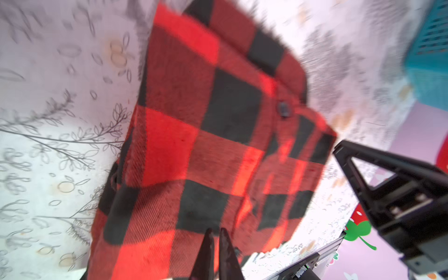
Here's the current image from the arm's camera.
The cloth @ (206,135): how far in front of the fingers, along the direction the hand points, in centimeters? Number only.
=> 3.7
